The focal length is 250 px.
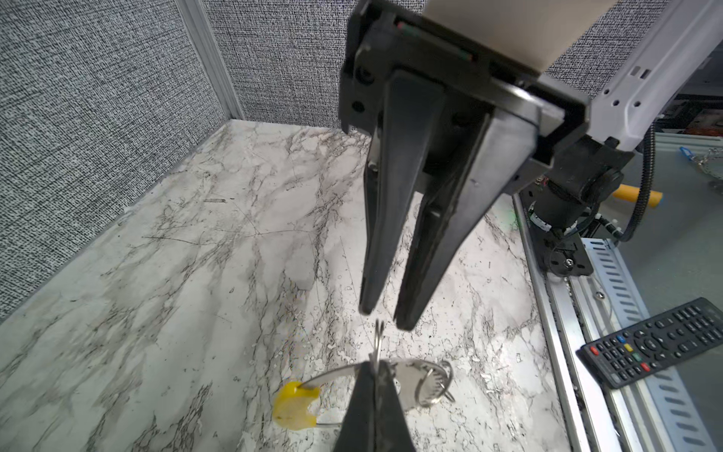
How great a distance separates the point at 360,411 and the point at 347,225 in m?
0.374

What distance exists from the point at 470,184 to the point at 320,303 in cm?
29.8

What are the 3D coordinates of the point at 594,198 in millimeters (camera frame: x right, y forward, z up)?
(290, 330, 42)

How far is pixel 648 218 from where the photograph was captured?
43.3 cm

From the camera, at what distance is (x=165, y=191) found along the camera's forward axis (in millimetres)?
502

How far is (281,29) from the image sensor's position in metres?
0.583

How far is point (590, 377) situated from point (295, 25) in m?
0.781

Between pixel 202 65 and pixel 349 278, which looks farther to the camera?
pixel 202 65

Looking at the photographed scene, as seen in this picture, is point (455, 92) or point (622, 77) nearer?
point (455, 92)

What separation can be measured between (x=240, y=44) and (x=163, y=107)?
23.1 centimetres

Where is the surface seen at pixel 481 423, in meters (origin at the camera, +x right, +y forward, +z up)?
(0.112, 0.260, -0.185)

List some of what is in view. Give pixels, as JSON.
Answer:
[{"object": "keyring", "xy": [295, 403]}]

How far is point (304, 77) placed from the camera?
64.7 cm

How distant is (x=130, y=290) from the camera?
0.364 m

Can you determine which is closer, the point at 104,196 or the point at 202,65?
the point at 104,196

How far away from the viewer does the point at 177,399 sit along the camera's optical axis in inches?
10.96

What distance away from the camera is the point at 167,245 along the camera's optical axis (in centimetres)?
41.5

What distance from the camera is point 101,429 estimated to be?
26.3cm
